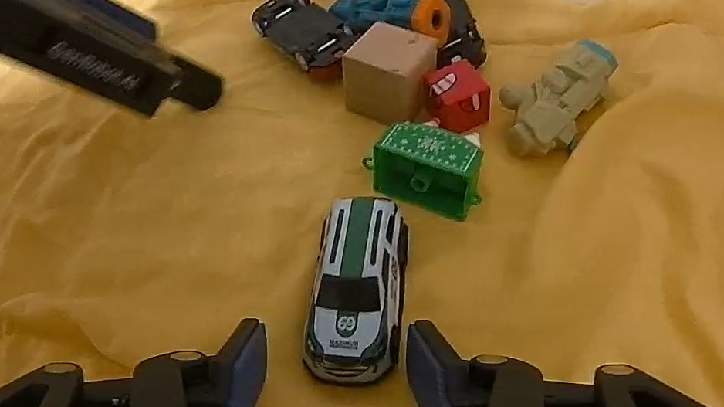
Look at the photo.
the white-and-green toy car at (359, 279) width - 2.7 centimetres.
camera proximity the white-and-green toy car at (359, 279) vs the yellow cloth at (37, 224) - The white-and-green toy car.
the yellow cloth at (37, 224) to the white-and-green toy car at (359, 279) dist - 14.0 centimetres.
